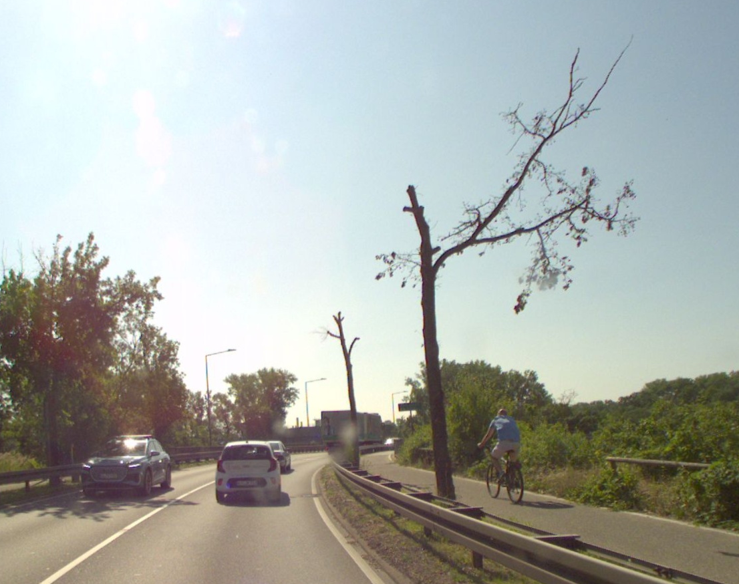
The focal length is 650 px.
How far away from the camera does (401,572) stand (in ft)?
22.2

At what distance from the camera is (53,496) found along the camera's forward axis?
15608mm

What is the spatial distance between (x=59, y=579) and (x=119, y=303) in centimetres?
1713

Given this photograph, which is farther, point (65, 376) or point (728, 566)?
point (65, 376)

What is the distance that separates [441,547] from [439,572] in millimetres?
1303

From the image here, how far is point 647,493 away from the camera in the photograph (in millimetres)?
11088

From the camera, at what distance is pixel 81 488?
1827cm

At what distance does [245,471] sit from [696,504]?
28.9ft

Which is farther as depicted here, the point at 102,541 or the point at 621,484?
the point at 621,484

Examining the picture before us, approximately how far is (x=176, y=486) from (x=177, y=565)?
13.2 meters

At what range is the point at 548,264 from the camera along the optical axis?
1104 cm

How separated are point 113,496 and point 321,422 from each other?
3764cm

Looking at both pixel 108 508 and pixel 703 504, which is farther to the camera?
pixel 108 508

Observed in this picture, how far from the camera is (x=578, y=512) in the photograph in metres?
10.9

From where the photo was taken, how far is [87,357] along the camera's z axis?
2268cm

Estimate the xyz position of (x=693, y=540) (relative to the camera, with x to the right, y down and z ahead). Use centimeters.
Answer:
(364, 288, 817)

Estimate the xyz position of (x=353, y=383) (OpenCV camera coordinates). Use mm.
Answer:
(-633, 2931, 21837)

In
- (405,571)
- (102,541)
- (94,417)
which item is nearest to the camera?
(405,571)

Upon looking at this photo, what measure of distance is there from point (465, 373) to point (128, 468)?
34.2 ft

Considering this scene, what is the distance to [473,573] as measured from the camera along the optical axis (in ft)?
20.6

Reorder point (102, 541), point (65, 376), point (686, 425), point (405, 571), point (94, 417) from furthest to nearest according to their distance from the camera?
point (94, 417) > point (65, 376) > point (686, 425) > point (102, 541) > point (405, 571)

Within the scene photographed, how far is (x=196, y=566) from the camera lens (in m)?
6.93

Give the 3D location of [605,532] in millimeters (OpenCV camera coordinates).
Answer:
(2980, 3111, 8958)
